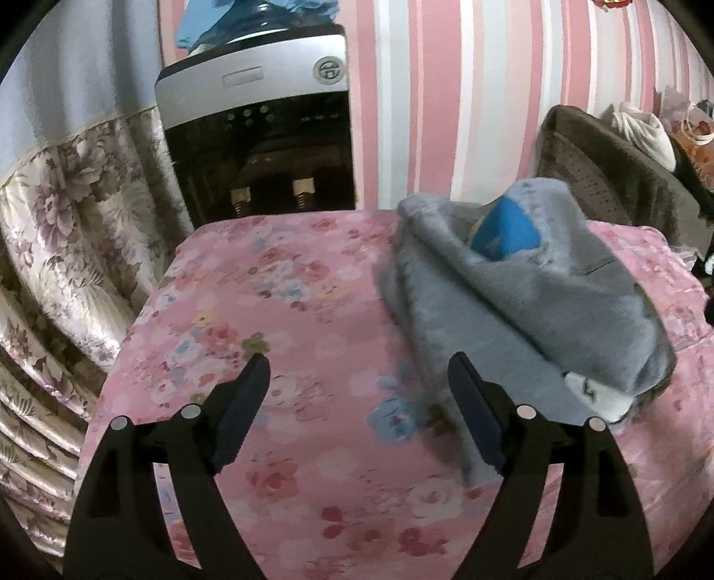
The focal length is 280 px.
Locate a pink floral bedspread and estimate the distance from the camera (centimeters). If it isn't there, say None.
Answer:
(277, 312), 25.2cm
